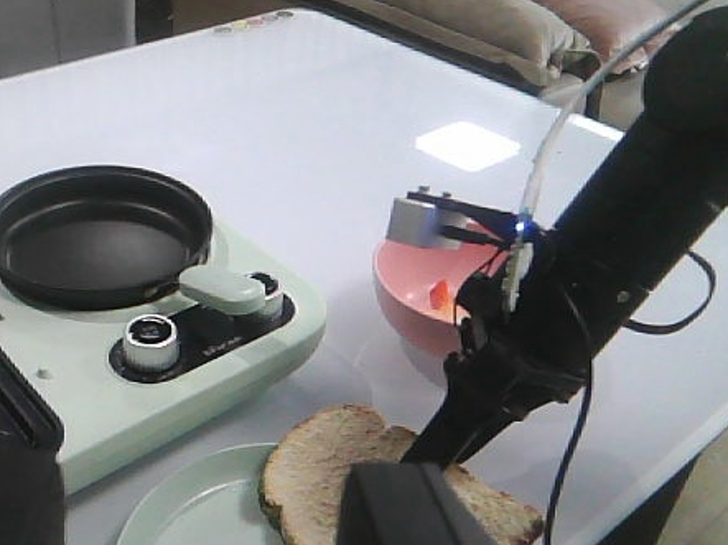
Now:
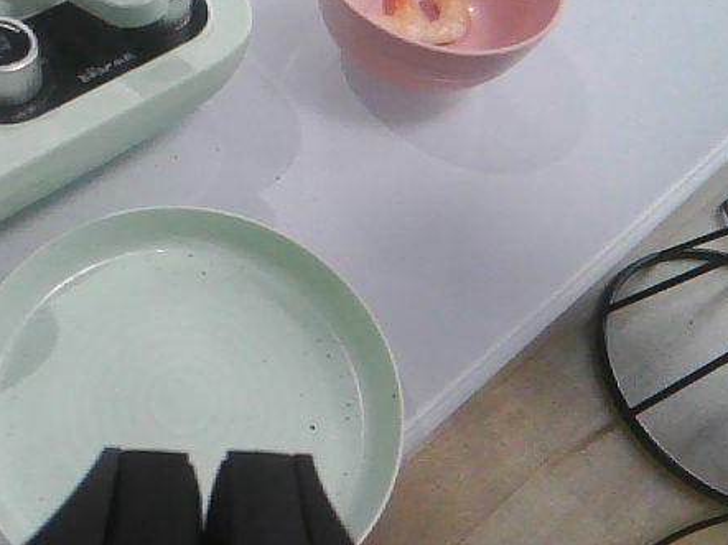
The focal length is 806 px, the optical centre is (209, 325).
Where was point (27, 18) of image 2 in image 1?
[169, 316]
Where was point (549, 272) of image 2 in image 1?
[592, 500]
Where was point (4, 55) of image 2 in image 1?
[154, 336]
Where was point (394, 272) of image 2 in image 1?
hidden
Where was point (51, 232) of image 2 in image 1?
[179, 467]
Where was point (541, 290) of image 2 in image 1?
[586, 514]
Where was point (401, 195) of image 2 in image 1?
hidden
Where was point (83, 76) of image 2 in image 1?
[206, 351]
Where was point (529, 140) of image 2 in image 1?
hidden
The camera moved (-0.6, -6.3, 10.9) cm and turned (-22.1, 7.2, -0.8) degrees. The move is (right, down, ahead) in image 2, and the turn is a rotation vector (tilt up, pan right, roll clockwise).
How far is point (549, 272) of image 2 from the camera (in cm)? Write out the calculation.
Match in image 1: (592, 500)
Lens distortion: small
Corrected for the turn = (592, 500) rotated by (22.1, -7.2, 0.8) degrees = (470, 188)
Disparity in y = 188 − 272 = -84 px
Pixels from centre = 188 − 325 = -137 px
Depth = (focal length × move down − pixels from centre × move ahead) / disparity = (806 × (-6.3) − (-137) × 10.9) / (-84) = (-5077.8 − (-1493.3)) / (-84) = -3584.5 / (-84) = 42.7 cm
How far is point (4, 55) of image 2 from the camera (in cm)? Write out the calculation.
Match in image 1: (154, 336)
Lens distortion: small
Corrected for the turn = (154, 336) rotated by (22.1, -7.2, 0.8) degrees = (44, 6)
Disparity in y = 6 − 55 = -49 px
Pixels from centre = 6 − 325 = -319 px
Depth = (focal length × move down − pixels from centre × move ahead) / disparity = (806 × (-6.3) − (-319) × 10.9) / (-49) = (-5077.8 − (-3477.1)) / (-49) = -1600.7 / (-49) = 32.7 cm
